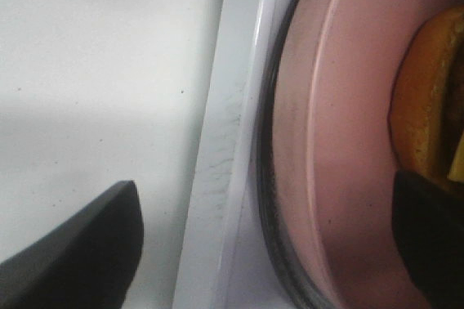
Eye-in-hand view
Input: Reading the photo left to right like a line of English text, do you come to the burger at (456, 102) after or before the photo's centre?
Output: after
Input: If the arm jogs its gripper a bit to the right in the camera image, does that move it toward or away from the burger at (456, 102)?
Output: toward
